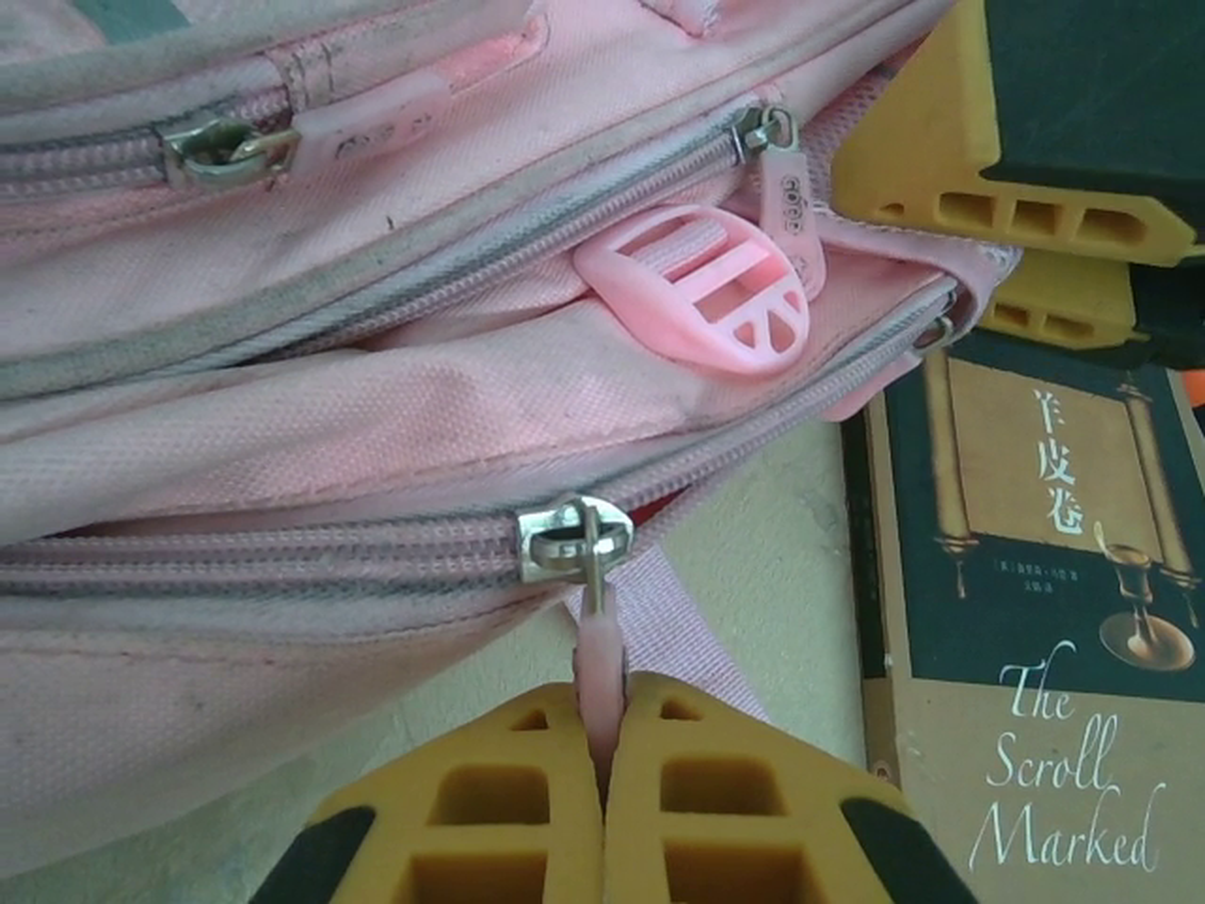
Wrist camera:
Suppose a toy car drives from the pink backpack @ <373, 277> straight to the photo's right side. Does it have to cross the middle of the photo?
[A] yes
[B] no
A
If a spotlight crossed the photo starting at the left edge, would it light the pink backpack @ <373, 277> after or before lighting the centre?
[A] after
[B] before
B
